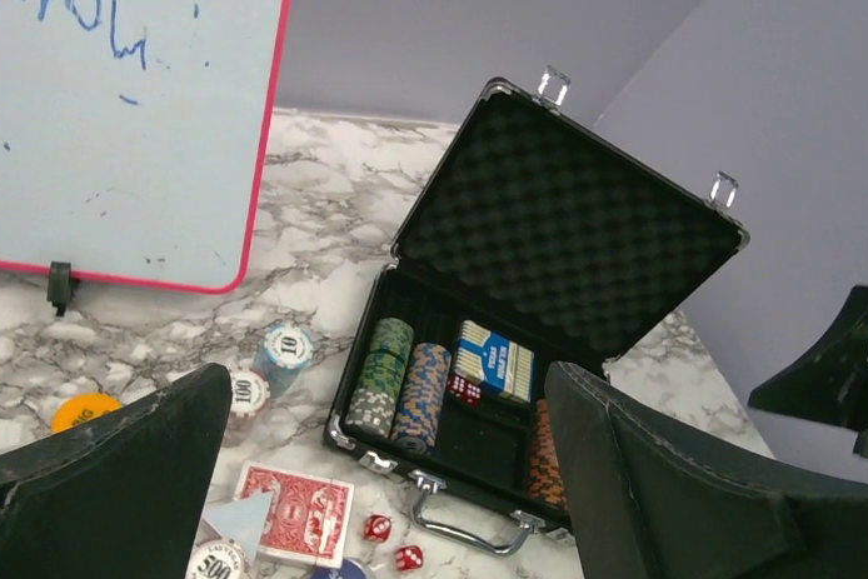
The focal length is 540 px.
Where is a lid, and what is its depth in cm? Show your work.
Location: (549, 228)
Opposite edges: (494, 311), (624, 154)
Span in pixels = sqrt((624 - 494)^2 + (311 - 154)^2) = 204 px
Actual span ≈ 21.1 cm
Distance = focal length * actual span / span in pixels = 540 * 21.1 / 204 = 55.9 cm
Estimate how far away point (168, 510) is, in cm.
10.9
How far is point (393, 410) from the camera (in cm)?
48.1
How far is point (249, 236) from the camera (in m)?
0.455
